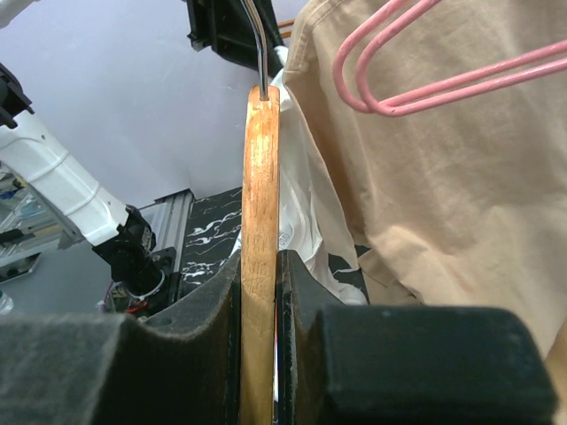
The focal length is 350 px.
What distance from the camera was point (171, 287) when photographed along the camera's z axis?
607 millimetres

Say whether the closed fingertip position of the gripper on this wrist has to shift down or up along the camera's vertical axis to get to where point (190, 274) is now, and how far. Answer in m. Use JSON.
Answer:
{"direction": "down", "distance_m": 0.089}

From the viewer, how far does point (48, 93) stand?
702 millimetres

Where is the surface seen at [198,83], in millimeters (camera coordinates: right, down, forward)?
(-177, -274, 721)

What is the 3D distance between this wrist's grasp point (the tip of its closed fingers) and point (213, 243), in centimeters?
54.4

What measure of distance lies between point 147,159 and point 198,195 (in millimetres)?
146

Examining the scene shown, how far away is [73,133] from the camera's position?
2.474ft

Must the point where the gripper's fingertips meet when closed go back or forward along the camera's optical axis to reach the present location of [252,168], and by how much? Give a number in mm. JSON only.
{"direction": "back", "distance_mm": 42}

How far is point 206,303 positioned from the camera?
0.09 meters

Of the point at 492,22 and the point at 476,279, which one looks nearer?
the point at 492,22

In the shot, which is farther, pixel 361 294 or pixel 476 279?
pixel 361 294

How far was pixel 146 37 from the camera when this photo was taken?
0.66 meters

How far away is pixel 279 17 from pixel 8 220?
0.94 meters

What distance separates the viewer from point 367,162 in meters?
0.30

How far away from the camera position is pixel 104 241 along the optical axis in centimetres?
51.6

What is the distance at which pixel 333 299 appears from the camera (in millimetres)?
90

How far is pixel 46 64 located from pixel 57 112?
3.74 inches

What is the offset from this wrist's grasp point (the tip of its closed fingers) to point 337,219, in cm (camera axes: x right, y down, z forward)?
(5.8, -1.4, 17.3)

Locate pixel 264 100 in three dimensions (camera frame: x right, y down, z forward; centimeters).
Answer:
(-0.6, -3.8, 11.4)

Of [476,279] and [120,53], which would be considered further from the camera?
[120,53]

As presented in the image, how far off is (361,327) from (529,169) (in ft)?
1.16

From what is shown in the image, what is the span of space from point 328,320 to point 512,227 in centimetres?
36.2

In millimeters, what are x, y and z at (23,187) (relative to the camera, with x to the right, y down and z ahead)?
(-889, -98, 1176)

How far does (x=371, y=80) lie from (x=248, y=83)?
512 mm

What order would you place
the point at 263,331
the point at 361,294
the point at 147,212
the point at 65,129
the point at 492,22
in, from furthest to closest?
1. the point at 147,212
2. the point at 65,129
3. the point at 361,294
4. the point at 492,22
5. the point at 263,331

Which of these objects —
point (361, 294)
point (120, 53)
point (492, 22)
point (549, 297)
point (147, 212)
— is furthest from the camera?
point (147, 212)

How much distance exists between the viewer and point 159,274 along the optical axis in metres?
0.60
